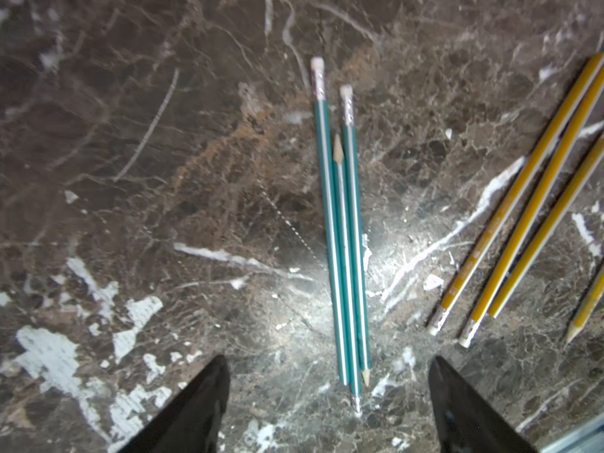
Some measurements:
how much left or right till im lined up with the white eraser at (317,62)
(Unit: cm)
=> 0.6 cm to the left.
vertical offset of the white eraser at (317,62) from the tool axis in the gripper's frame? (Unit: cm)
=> 10.0 cm up.
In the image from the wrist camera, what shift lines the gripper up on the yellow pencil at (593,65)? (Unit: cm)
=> 16.0 cm to the right, 10.0 cm up.
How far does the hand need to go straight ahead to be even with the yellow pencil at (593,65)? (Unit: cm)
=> ~11.4 cm.
